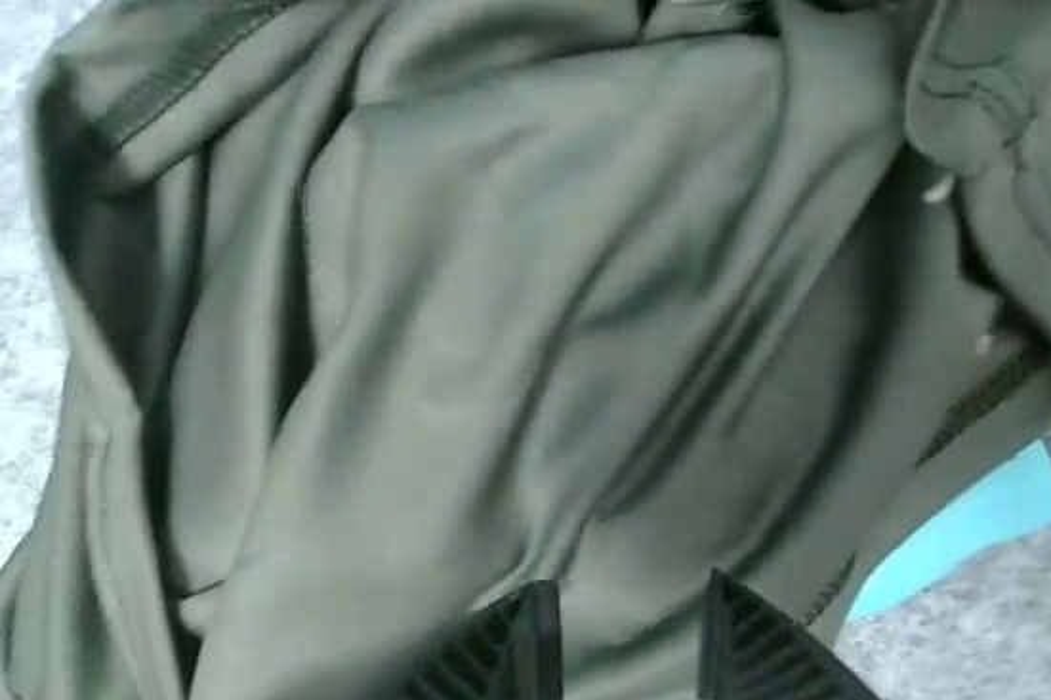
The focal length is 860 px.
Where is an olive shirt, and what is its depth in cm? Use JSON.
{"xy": [477, 325], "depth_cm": 12.8}
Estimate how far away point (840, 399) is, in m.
0.148
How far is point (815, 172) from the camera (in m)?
0.134
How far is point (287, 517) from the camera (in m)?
0.131
